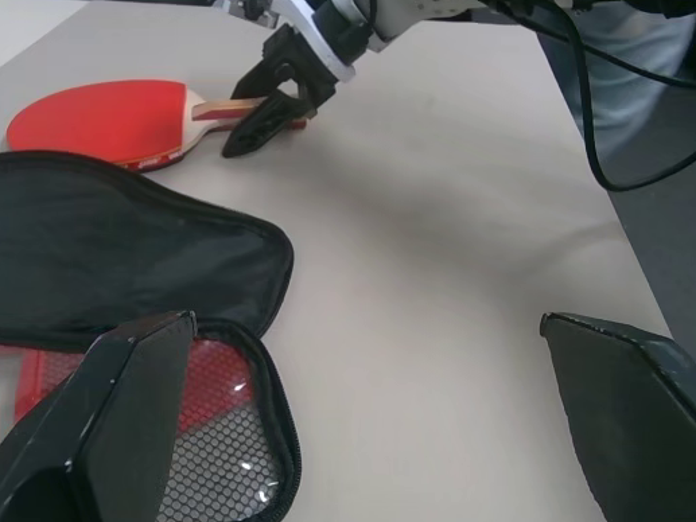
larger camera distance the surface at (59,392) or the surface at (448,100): The surface at (448,100)
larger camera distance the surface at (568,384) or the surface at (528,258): The surface at (528,258)
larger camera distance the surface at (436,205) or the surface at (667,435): The surface at (436,205)
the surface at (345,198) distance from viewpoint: 39.7 centimetres
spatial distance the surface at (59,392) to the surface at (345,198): 33.9 centimetres
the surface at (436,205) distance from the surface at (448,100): 16.2 centimetres
